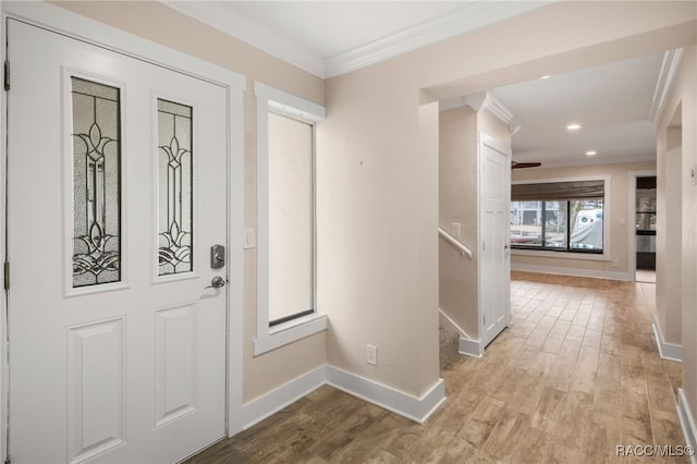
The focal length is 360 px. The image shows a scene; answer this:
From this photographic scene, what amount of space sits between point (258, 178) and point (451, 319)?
231 centimetres

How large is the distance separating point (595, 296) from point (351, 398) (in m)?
4.97

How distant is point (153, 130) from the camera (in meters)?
1.71

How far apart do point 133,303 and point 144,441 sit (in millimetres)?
683

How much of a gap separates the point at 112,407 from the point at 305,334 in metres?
1.19

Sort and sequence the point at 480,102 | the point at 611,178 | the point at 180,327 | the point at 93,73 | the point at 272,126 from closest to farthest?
the point at 93,73
the point at 180,327
the point at 272,126
the point at 480,102
the point at 611,178

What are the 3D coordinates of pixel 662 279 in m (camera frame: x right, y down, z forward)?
(3.01, 0.45, 3.40)

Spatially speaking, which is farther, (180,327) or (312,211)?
(312,211)

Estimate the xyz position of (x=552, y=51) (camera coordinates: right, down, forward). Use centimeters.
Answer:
(98, -87, 171)

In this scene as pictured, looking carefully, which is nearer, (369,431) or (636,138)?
(369,431)

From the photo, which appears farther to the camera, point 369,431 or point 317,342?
point 317,342

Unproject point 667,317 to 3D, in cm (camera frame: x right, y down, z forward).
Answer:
(289, 78, 323)

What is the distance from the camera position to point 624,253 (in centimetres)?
695

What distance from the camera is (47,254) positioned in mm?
1423

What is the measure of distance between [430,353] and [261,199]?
1489mm

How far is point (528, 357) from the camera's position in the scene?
322 centimetres

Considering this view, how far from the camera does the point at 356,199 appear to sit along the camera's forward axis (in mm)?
2467

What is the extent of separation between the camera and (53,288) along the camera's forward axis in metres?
1.44

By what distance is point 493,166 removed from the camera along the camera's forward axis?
11.8ft

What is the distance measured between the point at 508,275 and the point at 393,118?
2.65 m

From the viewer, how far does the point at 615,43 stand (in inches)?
63.1

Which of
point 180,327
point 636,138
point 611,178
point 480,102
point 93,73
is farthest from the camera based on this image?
point 611,178

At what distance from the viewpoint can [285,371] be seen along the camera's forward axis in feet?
7.88
